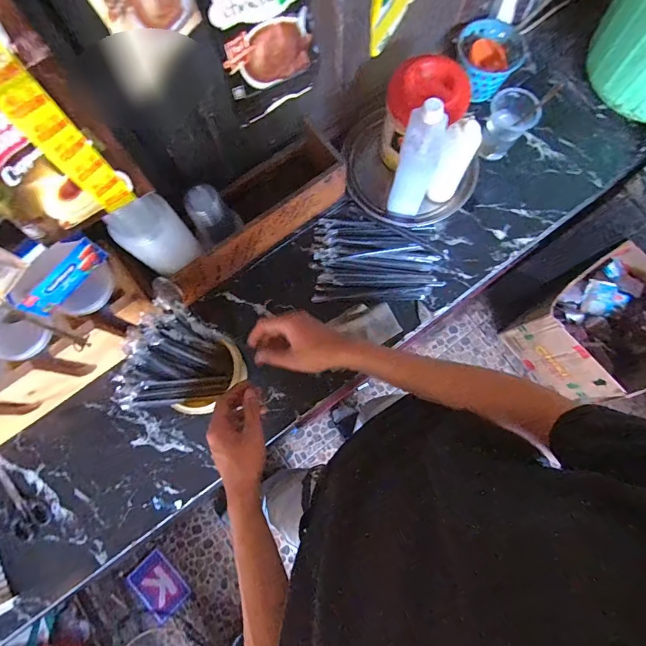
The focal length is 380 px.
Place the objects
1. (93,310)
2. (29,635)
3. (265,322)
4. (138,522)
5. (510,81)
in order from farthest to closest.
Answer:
(29,635)
(510,81)
(138,522)
(93,310)
(265,322)

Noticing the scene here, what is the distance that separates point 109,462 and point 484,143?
956mm

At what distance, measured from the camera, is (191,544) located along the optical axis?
4.195 feet

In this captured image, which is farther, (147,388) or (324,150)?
(324,150)

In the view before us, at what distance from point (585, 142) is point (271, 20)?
2.654 feet

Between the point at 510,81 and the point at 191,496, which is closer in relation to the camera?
the point at 191,496

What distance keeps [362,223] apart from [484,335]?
88.5cm

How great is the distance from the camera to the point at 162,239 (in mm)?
587

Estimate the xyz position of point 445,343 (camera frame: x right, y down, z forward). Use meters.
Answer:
(0.459, 0.075, 1.410)

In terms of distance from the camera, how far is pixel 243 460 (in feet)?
1.506

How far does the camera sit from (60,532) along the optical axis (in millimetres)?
651

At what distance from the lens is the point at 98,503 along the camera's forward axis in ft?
2.181

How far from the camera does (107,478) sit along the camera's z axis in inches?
26.61

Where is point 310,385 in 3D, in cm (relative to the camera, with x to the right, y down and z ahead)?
(-2.3, 11.8, 70.6)

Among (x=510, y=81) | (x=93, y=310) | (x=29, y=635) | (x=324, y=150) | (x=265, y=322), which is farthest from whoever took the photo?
(x=29, y=635)

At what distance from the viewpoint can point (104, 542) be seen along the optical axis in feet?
2.124

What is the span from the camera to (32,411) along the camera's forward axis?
0.660 metres

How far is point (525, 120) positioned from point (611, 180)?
0.236 meters

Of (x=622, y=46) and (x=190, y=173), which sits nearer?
(x=190, y=173)

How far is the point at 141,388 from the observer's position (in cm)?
53.4

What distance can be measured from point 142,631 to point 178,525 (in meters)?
0.323

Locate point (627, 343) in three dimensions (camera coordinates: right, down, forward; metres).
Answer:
(1.044, 0.071, 1.290)

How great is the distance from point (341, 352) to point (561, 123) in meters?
0.752
